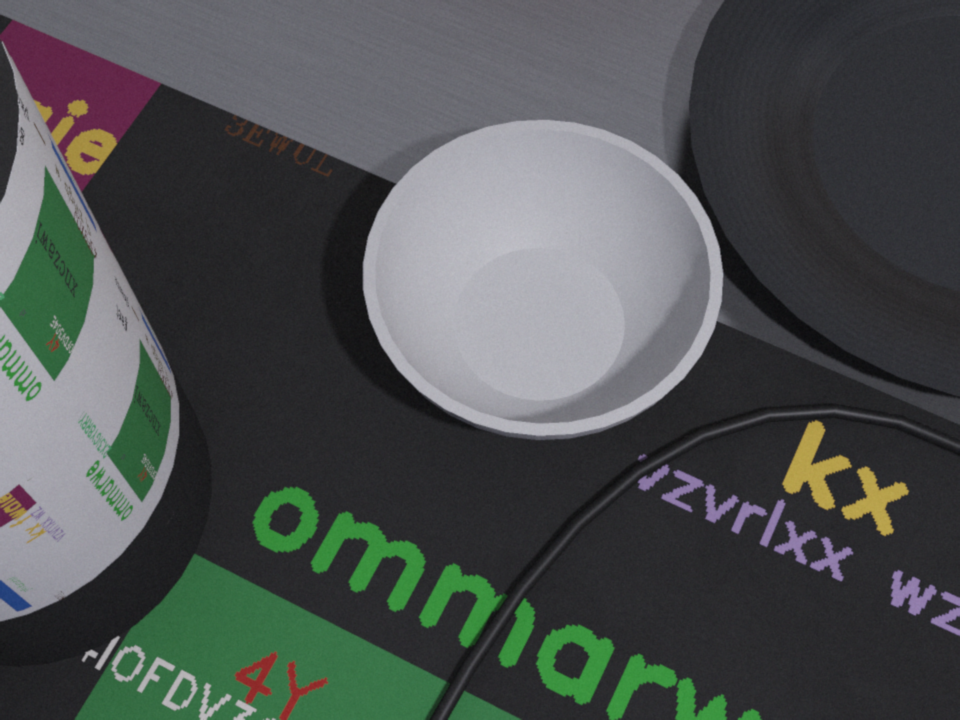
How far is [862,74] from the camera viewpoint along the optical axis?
39.3 centimetres

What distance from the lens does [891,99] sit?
0.39 metres

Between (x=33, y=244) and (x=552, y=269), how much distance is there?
178 millimetres

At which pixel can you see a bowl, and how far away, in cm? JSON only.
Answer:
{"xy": [542, 279], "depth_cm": 36.5}

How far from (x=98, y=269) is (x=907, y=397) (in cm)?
21.4

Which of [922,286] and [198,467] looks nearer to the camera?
[198,467]

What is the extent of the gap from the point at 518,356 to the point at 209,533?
3.62 inches

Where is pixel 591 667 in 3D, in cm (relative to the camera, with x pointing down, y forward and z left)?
(7.4, 32.5, -2.7)

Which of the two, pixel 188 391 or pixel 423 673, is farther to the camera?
pixel 188 391

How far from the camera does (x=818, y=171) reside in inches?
14.93

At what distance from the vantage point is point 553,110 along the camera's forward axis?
396mm

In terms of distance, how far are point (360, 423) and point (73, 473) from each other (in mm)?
106

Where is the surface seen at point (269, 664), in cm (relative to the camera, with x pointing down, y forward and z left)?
(7.4, 32.6, 5.1)

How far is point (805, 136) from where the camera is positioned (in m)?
0.38

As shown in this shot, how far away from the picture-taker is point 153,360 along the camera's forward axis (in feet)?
0.94

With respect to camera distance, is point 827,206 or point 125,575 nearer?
point 125,575

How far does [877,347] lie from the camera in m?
0.34

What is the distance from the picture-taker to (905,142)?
383 mm
